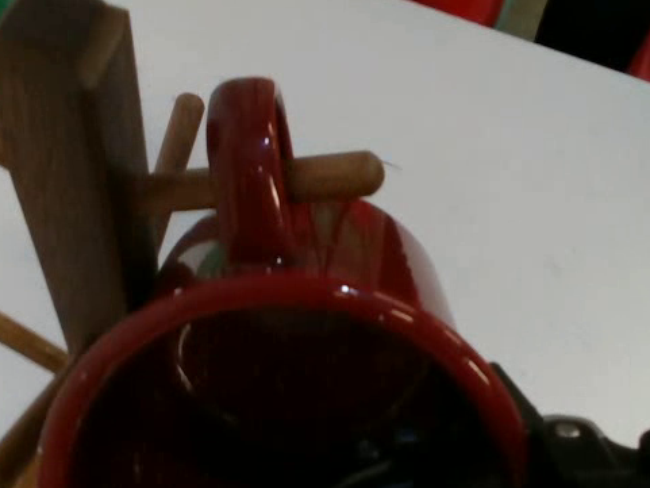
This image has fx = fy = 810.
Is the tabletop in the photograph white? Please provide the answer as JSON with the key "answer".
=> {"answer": "yes"}
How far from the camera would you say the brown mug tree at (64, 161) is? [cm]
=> 16
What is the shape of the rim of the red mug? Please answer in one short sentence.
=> The rim of the red mug is round.
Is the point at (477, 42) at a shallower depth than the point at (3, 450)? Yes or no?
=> no
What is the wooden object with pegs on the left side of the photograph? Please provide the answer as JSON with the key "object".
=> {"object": "mug tree"}
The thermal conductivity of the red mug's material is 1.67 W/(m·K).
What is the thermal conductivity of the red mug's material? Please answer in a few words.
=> 1.67 W/(m·K)
